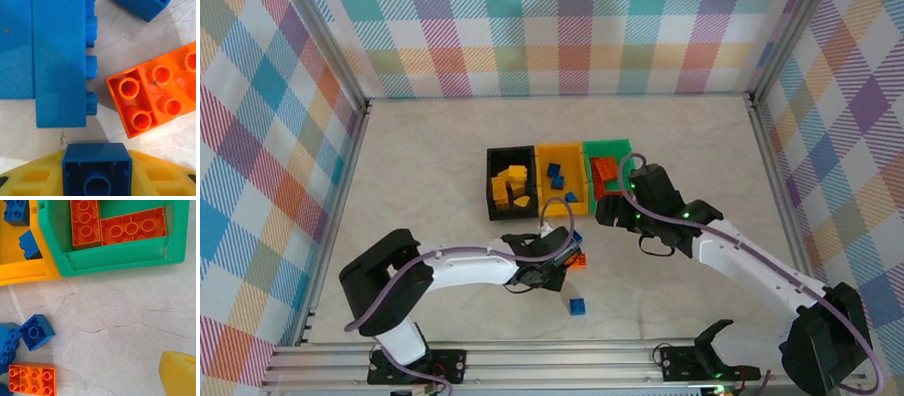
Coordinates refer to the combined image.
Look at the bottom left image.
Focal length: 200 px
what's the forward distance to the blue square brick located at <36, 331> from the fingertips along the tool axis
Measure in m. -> 0.124 m.
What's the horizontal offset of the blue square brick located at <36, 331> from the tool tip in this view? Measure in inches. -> Left by 1.8 in.
